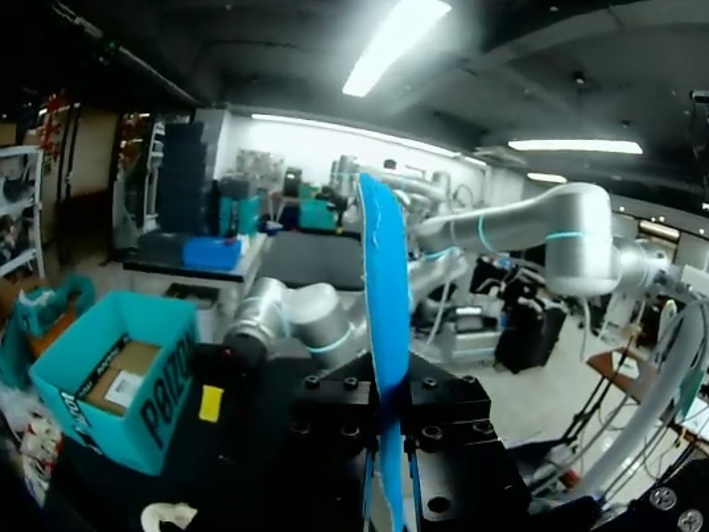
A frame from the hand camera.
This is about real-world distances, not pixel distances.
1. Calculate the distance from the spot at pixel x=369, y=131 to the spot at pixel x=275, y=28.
269 cm.
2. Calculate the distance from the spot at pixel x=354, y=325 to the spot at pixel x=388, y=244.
43 cm.
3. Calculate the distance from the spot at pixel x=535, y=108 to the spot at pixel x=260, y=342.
415 cm.
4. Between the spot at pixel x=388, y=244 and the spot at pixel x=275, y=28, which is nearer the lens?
The spot at pixel x=388, y=244.
